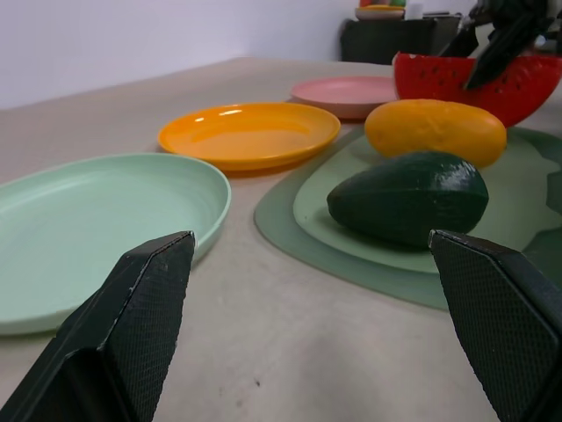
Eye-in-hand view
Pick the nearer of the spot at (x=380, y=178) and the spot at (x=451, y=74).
spot at (x=380, y=178)
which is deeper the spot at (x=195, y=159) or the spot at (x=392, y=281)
spot at (x=195, y=159)
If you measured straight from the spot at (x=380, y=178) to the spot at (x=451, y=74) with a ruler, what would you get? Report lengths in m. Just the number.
0.218
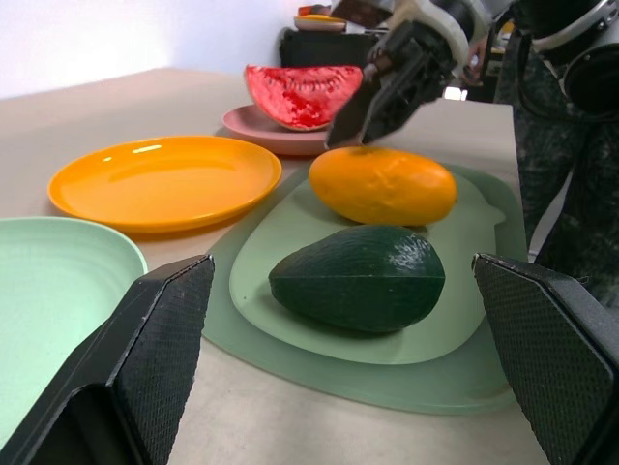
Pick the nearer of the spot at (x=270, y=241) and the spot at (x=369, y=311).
spot at (x=369, y=311)
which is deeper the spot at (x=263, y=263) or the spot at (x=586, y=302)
spot at (x=263, y=263)
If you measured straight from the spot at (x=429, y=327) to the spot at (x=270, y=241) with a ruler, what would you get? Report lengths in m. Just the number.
0.120
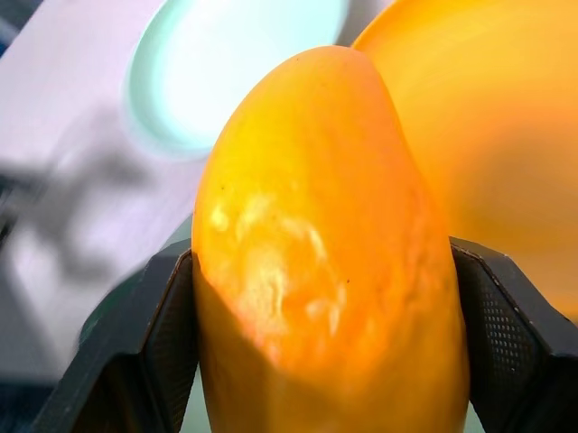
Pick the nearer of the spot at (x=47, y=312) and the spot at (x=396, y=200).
spot at (x=396, y=200)
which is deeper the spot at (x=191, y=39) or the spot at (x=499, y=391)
spot at (x=191, y=39)
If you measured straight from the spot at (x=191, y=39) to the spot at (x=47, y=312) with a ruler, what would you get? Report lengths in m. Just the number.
0.262
